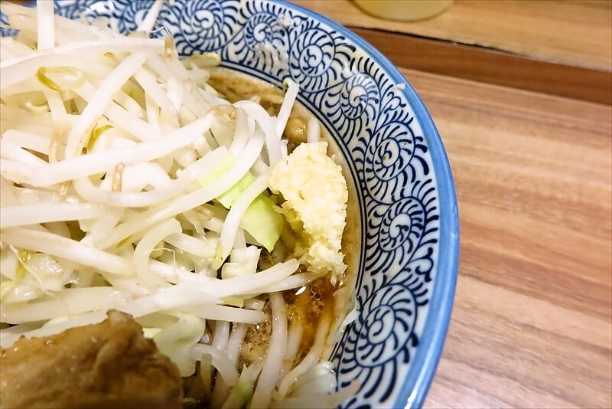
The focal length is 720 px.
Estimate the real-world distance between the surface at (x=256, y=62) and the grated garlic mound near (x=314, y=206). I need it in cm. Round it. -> About 11 cm
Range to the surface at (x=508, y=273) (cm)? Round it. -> About 30 cm
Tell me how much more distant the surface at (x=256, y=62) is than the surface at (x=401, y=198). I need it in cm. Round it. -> About 8 cm
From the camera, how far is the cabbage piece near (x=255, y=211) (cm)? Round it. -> About 26 cm
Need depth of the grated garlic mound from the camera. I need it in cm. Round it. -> About 24 cm
